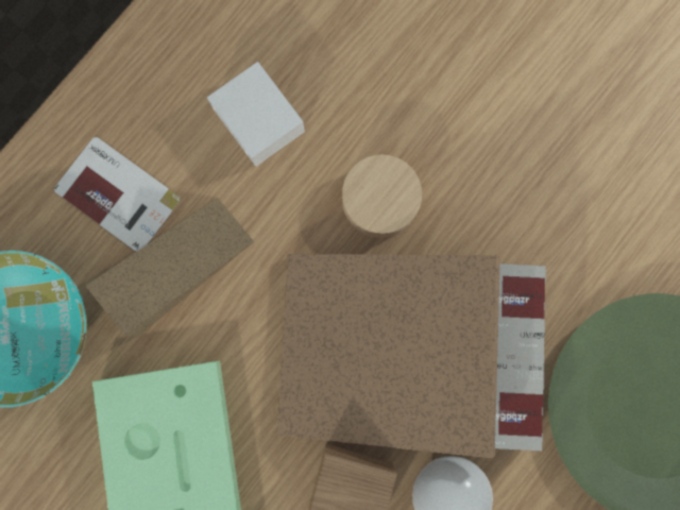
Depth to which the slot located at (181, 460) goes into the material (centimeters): 0.3
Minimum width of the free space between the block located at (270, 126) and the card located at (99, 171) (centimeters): 6.3
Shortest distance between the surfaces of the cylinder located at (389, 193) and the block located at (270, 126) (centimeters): 5.1
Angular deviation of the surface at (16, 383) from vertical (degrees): 54
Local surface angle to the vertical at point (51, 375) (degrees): 50
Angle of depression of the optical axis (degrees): 84
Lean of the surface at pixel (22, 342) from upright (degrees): 90
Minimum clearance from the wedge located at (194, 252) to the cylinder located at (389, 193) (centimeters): 7.4
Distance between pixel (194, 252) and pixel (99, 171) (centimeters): 10.4
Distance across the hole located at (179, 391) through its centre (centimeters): 1.0
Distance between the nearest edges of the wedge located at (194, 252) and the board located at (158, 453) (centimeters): 2.9
